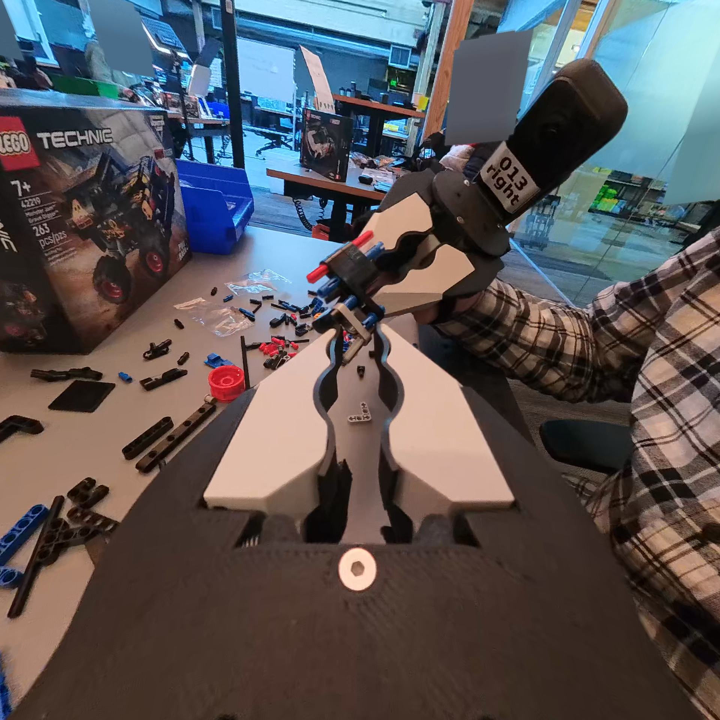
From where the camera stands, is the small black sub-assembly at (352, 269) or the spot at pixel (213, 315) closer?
small black sub-assembly at (352, 269)
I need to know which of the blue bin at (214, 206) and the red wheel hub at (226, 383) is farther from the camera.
blue bin
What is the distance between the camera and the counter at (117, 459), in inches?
8.7
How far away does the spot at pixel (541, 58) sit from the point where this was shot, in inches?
144.3
